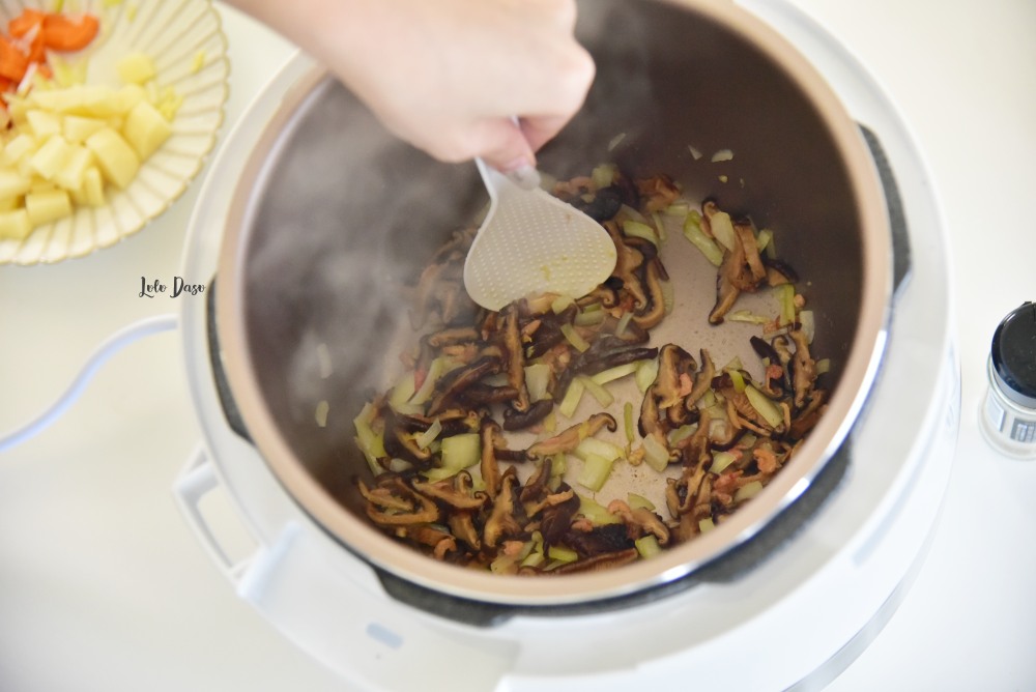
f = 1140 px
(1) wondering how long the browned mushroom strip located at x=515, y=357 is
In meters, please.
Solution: Approximately 0.049 m.
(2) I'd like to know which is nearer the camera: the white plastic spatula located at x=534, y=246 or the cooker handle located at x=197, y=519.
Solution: The cooker handle.
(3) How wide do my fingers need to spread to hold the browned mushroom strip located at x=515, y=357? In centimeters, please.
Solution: Approximately 1.0 cm.
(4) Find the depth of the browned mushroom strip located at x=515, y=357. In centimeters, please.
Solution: Approximately 52.3 cm.
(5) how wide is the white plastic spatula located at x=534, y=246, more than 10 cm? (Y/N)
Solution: N.
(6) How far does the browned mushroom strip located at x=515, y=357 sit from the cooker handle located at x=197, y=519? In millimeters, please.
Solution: Approximately 165 mm.
